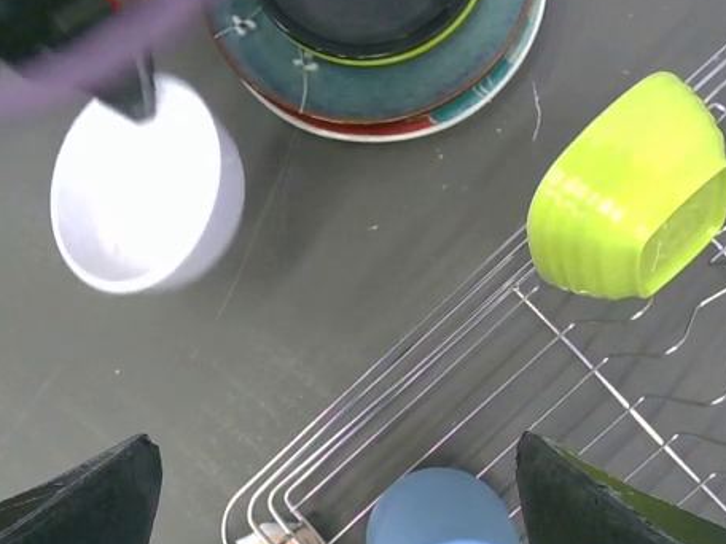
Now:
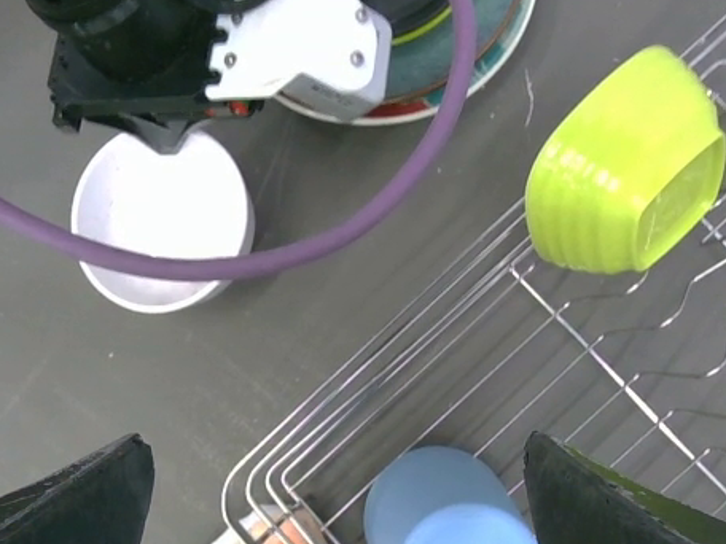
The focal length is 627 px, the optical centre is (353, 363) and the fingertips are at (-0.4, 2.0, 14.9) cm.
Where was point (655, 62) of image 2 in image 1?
[661, 89]
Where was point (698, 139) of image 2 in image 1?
[703, 168]
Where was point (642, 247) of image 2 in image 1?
[646, 273]
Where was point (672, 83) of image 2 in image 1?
[678, 111]
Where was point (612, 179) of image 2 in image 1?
[616, 208]
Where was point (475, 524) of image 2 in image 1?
out of view
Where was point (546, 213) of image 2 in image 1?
[548, 240]
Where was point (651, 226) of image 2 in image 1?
[657, 253]
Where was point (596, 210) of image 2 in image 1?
[598, 239]
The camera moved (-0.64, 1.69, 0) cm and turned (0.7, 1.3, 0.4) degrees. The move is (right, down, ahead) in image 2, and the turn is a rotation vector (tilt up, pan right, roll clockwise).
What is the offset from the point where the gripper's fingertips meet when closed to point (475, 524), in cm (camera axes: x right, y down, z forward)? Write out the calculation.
Match in image 1: out of view, so can't triangulate
Depth by eye ≈ 24.8 cm
Right of the camera = (x - centre x) · depth / focal length = (475 - 353) · 24.8 / 627 = 4.8 cm
Down from the camera = (y - centre y) · depth / focal length = (524 - 363) · 24.8 / 627 = 6.4 cm
Offset = (right, down, depth) - fingertips = (4.8, 6.4, 24.8) - (-0.4, 2.0, 14.9) = (5.2, 4.4, 9.9) cm
Is that point where the fingertips would close? no
